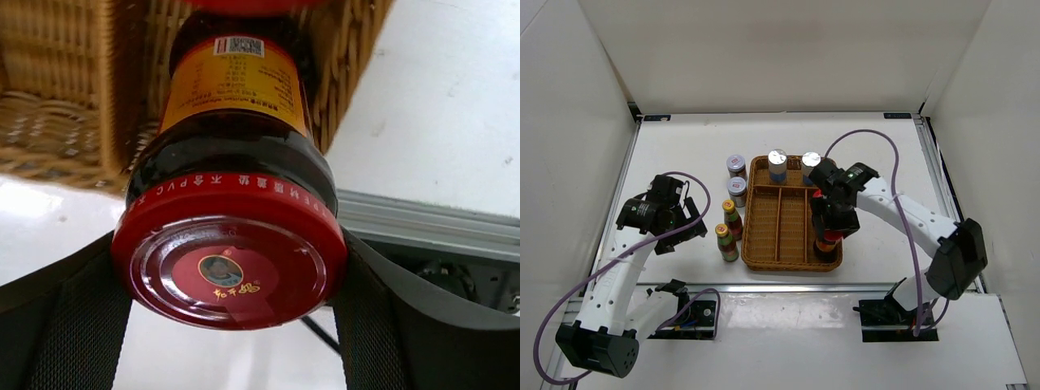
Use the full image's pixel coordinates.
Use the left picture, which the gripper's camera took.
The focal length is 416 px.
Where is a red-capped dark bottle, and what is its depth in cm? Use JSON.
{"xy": [230, 96], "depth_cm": 12.5}
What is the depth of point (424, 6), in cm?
20.7
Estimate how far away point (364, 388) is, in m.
0.101
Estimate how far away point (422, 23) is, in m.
0.213
